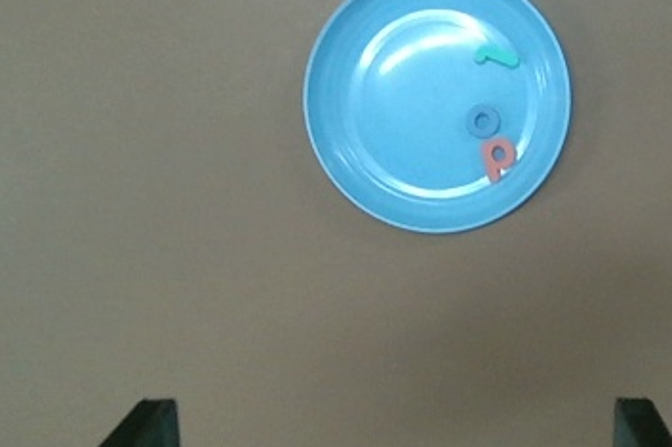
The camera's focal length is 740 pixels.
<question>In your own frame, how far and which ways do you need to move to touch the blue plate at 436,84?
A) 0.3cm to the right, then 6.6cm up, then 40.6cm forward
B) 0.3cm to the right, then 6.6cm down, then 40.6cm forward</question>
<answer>A</answer>
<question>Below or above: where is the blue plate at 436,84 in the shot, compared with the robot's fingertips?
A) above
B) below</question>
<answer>A</answer>
